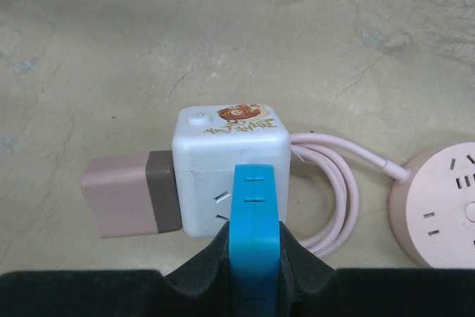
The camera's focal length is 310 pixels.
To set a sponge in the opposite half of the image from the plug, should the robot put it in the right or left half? right
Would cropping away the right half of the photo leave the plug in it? yes
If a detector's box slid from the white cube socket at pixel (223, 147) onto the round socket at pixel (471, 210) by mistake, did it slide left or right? right
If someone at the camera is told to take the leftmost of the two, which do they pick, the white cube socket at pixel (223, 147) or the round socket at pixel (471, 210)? the white cube socket
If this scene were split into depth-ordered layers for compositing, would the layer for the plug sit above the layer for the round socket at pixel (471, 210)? yes
